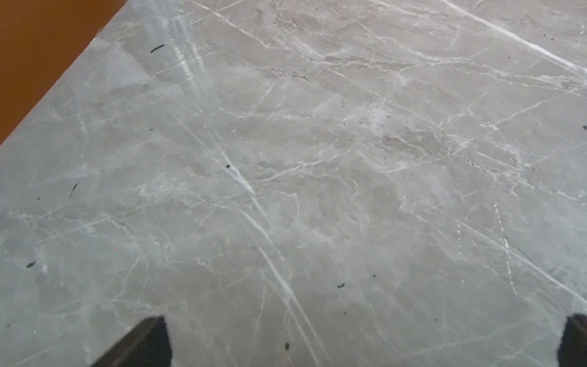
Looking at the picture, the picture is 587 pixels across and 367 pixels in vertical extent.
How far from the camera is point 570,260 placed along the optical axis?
0.540ft

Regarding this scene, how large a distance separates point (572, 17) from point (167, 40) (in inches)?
12.37

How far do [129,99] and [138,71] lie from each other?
0.100 ft

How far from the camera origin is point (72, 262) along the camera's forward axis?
23.5 centimetres

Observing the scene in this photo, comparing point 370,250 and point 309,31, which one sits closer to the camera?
point 370,250

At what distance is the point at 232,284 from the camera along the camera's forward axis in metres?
0.203

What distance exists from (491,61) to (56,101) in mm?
310

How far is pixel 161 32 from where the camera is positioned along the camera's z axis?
356 mm

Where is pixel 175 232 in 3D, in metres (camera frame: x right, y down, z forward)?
(-0.057, 0.021, 0.229)

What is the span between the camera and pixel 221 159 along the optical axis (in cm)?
25.2

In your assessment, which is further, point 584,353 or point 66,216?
point 66,216

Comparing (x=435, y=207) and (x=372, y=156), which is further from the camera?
(x=372, y=156)

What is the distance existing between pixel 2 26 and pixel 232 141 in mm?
215

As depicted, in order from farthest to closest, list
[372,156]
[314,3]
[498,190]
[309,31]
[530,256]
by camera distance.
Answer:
1. [314,3]
2. [309,31]
3. [372,156]
4. [498,190]
5. [530,256]

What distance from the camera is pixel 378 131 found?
23.3cm

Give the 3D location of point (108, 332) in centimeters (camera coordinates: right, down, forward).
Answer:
(-7.7, 5.7, 20.7)

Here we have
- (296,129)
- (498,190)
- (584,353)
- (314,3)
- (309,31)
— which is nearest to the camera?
(584,353)

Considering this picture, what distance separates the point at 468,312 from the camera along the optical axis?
0.166 meters

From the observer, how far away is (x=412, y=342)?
16.7 cm

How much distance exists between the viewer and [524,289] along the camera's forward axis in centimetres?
16.4

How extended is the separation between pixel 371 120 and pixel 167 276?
0.129 metres

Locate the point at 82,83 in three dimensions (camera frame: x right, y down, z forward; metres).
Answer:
(-0.155, -0.074, 0.333)

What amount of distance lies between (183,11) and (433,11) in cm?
22.2
